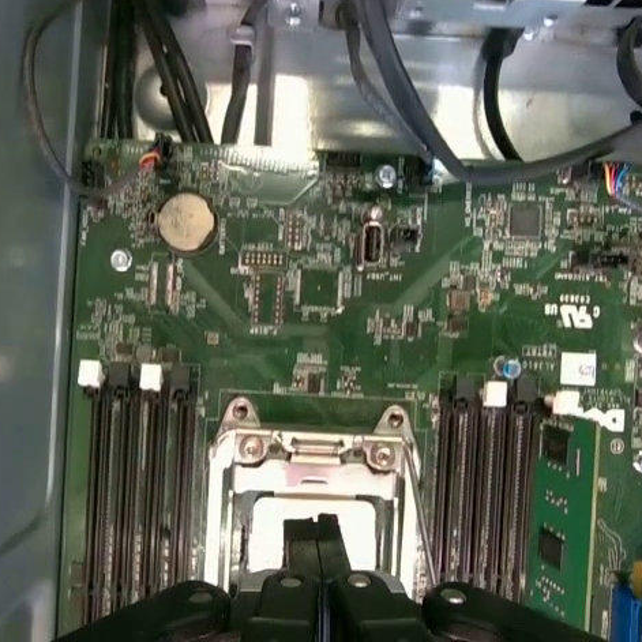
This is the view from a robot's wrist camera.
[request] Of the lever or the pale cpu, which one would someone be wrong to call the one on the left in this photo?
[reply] the lever
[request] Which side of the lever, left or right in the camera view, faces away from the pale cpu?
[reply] right
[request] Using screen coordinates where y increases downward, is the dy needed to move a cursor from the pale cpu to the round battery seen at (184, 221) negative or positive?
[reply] negative
